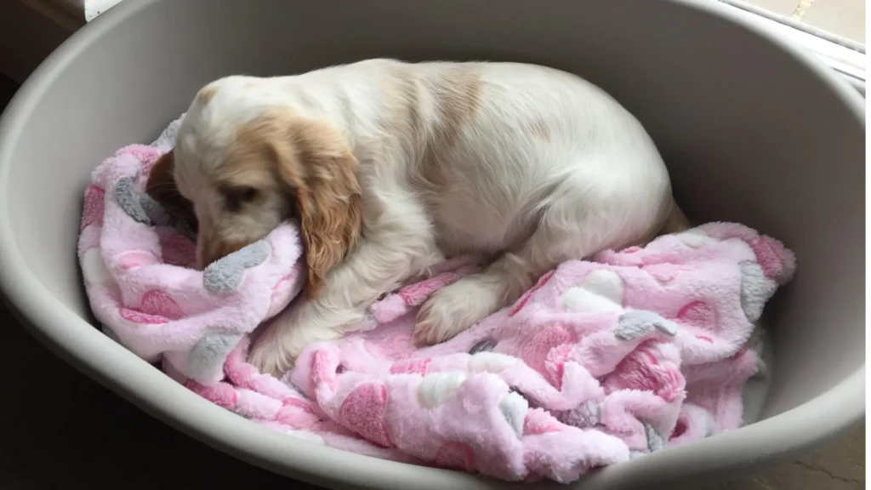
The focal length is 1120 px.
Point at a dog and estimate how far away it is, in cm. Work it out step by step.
Position in the image: (412, 185)
Endpoints: (150, 190), (664, 177)
Size in pixels = √((664 − 150)² + (190 − 177)²) = 514 px
True size ≈ 36.3 cm
Depth = focal length × true size / size in pixels = 1120 × 36.3 / 514 = 79.1 cm
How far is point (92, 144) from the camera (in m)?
0.837
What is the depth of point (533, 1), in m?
0.881
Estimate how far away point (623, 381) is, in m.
0.734
